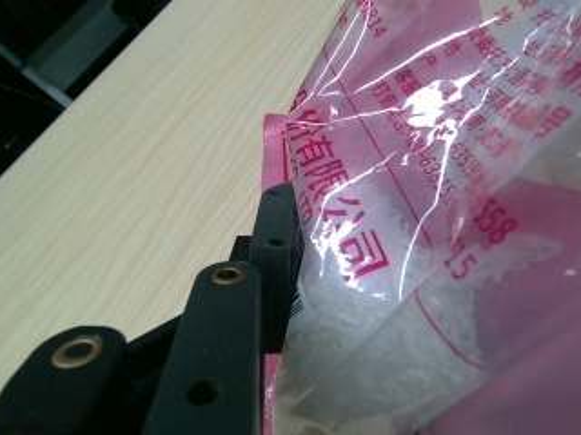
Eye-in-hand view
From the light wooden desk at [128, 164], how far is the point at [447, 66], in inches? Return JSON. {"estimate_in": 10.5}
From the point at [229, 26], how far is the point at [35, 269], in inches? Return JSON. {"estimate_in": 9.9}
From the point at [169, 24], how far is the point at [48, 28], in inches? Return JSON. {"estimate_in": 46.5}
From the point at [2, 290], how far is the point at [304, 299], in inches? Return JSON. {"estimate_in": 11.8}
